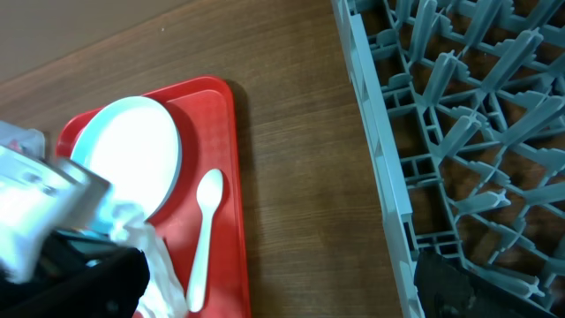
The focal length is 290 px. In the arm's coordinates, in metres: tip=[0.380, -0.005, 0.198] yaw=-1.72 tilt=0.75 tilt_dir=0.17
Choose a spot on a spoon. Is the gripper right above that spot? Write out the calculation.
Spoon: at (210, 186)
Going straight down, the gripper lands at: (337, 246)
Gap right in the picture ≈ -0.142 m
Gap up in the picture ≈ 0.066 m
Picture right, in the arm's axes = (cos(yaw), sin(yaw)) = (cos(-1.72), sin(-1.72)) = (-0.149, -0.989)
Picture up, in the arm's axes = (-sin(yaw), cos(yaw)) = (0.989, -0.149)
Move = gap right × picture right + gap up × picture up = -0.142 × (-0.149, -0.989) + 0.066 × (0.989, -0.149) = (0.086, 0.131) m
New position = tip + move = (0.380, -0.005) + (0.086, 0.131) = (0.466, 0.126) m
Distance to move = √(0.086² + 0.131²) = 0.157 m
Lined up (within 0.02 m)? 0.157 ≥ 0.02, so no
